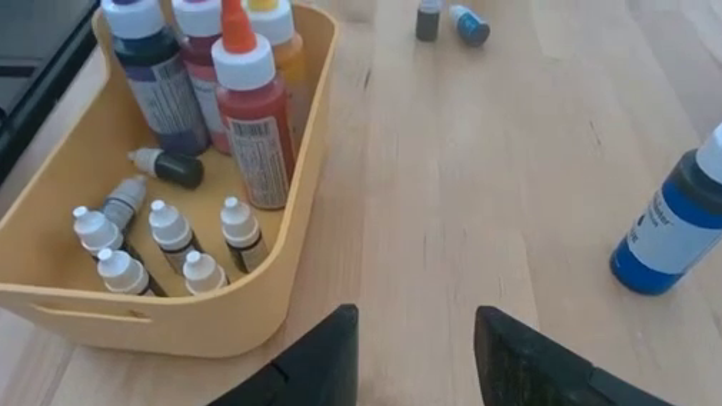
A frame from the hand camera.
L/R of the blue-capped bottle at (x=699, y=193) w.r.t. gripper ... Right.
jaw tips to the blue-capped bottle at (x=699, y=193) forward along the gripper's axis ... 9.5 cm.
